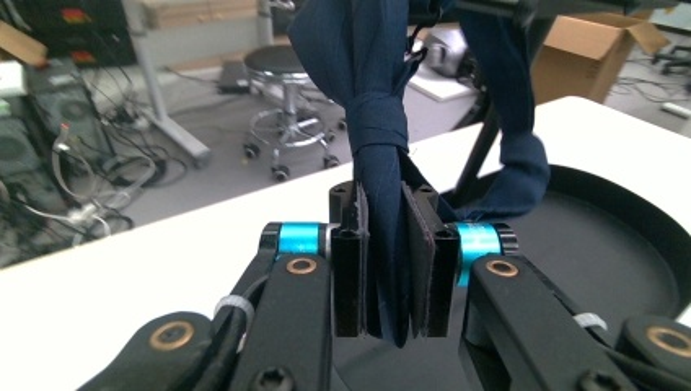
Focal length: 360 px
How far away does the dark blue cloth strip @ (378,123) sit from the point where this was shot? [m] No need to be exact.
The camera's distance to the dark blue cloth strip @ (378,123) comes out to 0.09 m.
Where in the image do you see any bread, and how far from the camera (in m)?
I can't see the bread here.
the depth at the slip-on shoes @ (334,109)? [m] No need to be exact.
This photo doesn't show any slip-on shoes.
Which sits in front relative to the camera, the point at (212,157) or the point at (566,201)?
In this photo, of the point at (212,157) and the point at (566,201), the one closer to the camera is the point at (566,201).
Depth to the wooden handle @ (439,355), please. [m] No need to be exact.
This image doesn't seem to have a wooden handle in it.
